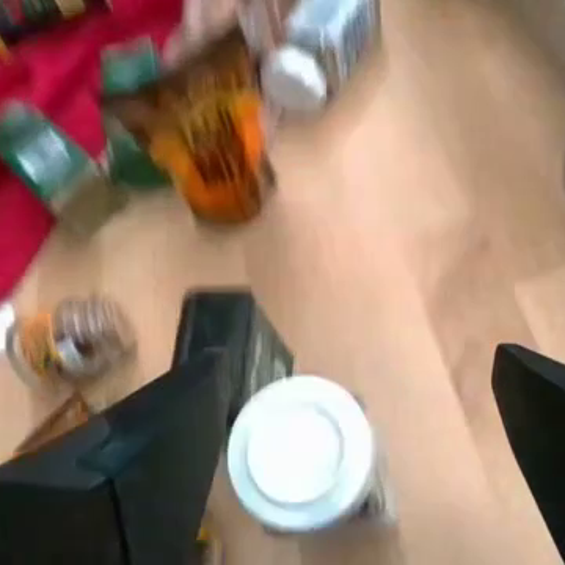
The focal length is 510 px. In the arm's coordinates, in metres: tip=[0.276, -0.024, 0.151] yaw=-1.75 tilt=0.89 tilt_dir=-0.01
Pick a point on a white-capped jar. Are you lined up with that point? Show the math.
White-capped jar: pixel (294, 444)
Going straight down, the gripper lands at: (405, 479)
Gap right in the image ~ -0.028 m
Gap up in the image ~ -0.005 m (measured in the arm's xy plane; from this camera angle, the point appears above the landing spot)
Image right, in the arm's axes = (cos(yaw), sin(yaw)) = (cos(-1.75), sin(-1.75)) = (-0.178, -0.984)
Image up, in the arm's axes = (-sin(yaw), cos(yaw)) = (0.984, -0.178)
Move = gap right * image right + gap up * image up = -0.028 * (-0.178, -0.984) + (-0.005) * (0.984, -0.178) = (0.000, 0.028) m
Goal = tip + move = (0.276, -0.024) + (0.000, 0.028) = (0.276, 0.004) m
Length of the move = sqrt(0.000**2 + 0.028**2) = 0.028 m
Lined up (within 0.02 m)? 0.028 >= 0.02, so no
